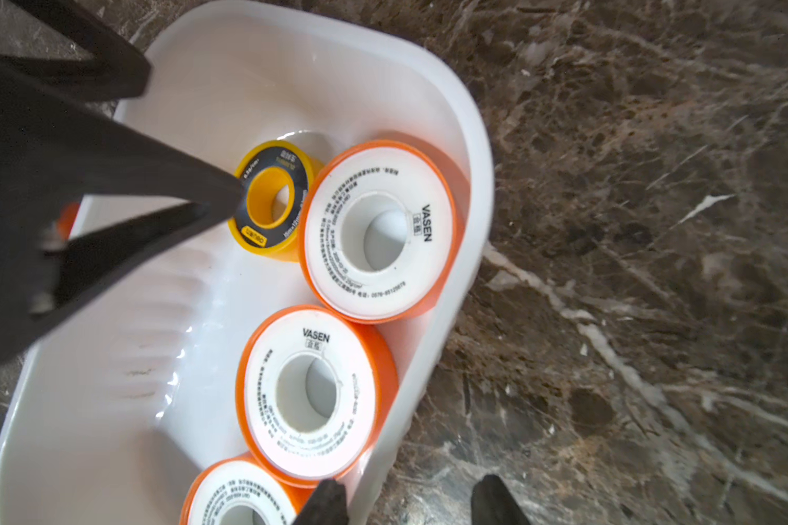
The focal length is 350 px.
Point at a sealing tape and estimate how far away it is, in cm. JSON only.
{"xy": [315, 372], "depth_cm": 16.5}
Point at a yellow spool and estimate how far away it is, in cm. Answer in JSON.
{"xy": [277, 167], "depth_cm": 17.4}
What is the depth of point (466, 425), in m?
0.155
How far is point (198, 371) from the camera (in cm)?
20.5
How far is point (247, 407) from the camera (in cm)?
16.2
